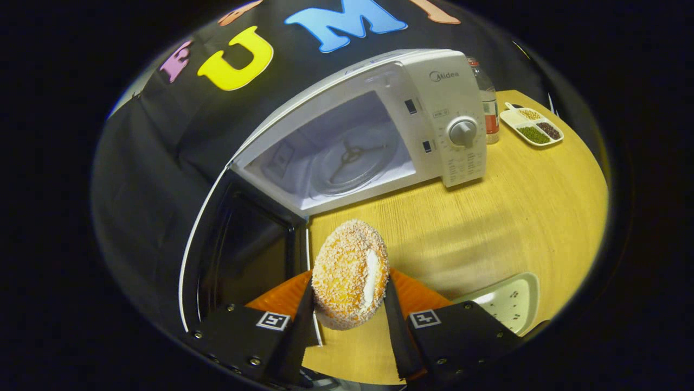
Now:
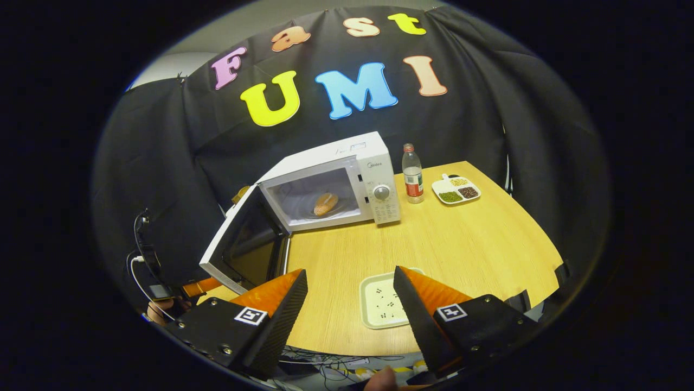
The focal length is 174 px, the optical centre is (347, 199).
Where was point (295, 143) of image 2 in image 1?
[286, 92]
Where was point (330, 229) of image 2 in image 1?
[366, 204]
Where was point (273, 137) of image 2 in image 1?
[256, 98]
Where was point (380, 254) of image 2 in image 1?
[470, 247]
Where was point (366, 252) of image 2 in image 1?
[444, 244]
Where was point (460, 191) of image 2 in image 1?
[540, 127]
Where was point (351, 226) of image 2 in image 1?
[399, 193]
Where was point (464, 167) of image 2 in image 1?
[520, 97]
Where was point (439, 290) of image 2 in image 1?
on the gripper
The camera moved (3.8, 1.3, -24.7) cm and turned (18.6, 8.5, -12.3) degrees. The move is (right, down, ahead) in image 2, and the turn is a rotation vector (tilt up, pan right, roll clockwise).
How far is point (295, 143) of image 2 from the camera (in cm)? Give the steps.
Same point in image 1: (286, 92)
Lens distortion: too large to triangulate
Estimated depth ≈ 80.8 cm
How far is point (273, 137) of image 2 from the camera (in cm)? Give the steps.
Same point in image 1: (256, 98)
Lens distortion: too large to triangulate
Estimated depth ≈ 78.8 cm
